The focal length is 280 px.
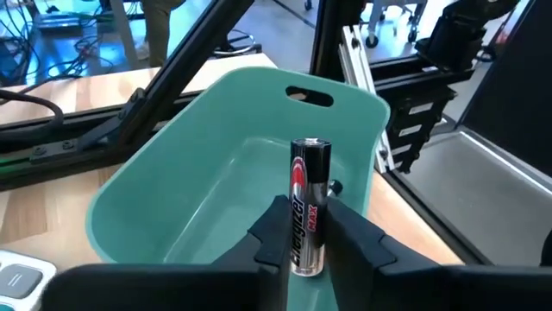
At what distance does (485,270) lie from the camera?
35mm

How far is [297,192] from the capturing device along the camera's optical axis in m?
0.090

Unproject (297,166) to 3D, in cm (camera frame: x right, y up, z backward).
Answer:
(0.6, -0.2, -9.0)

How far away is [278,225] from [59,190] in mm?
292

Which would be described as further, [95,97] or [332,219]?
[95,97]

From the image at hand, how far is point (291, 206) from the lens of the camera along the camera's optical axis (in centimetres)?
9.1

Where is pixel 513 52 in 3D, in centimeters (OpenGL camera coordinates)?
(96.4, 43.9, -113.3)

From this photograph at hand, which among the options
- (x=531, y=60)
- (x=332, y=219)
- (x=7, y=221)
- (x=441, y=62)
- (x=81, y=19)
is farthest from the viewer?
(x=81, y=19)

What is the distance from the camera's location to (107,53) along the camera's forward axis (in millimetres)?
1914

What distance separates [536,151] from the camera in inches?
46.50

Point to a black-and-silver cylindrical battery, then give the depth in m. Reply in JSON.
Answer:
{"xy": [308, 203], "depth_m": 0.090}

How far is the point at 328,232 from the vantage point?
8.5 cm

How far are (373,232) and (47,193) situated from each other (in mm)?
318

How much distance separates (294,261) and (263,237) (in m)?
0.031

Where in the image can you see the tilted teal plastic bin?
(216, 186)

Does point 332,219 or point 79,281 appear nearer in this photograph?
point 79,281

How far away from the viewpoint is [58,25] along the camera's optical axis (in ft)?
6.934

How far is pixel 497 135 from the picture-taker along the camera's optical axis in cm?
129.9

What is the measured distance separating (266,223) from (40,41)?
104.24 inches
